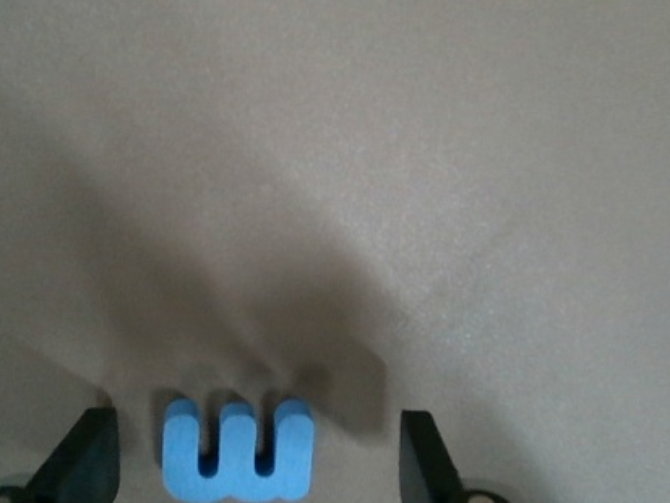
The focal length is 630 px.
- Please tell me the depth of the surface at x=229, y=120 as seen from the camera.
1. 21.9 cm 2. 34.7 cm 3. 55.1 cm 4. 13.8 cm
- 4. 13.8 cm
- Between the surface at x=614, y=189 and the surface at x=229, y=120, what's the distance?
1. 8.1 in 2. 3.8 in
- 2. 3.8 in
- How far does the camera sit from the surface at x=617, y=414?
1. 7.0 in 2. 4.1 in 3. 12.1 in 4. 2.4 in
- 1. 7.0 in
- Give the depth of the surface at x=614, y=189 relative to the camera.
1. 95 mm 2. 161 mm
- 2. 161 mm
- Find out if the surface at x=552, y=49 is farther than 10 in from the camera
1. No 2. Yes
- 1. No
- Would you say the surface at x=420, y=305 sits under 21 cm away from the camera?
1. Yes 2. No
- 1. Yes
